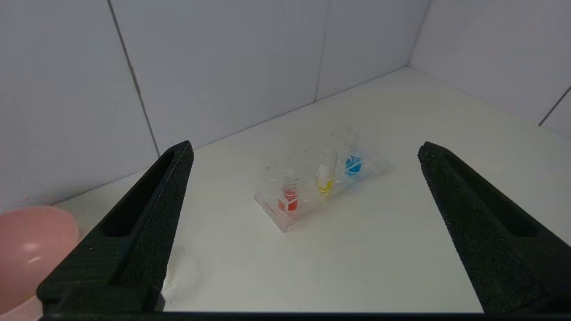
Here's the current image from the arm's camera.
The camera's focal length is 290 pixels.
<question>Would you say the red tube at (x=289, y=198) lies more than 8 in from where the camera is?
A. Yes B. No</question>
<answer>A</answer>
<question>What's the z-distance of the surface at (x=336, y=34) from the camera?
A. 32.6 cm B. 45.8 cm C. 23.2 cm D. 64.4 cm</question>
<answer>D</answer>
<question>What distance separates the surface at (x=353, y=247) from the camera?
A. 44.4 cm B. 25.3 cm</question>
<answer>A</answer>
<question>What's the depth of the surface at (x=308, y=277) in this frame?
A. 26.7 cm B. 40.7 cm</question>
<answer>B</answer>
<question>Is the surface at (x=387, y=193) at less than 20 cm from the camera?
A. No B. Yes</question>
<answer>A</answer>
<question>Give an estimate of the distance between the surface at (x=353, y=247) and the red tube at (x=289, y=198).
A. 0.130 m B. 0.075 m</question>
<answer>A</answer>
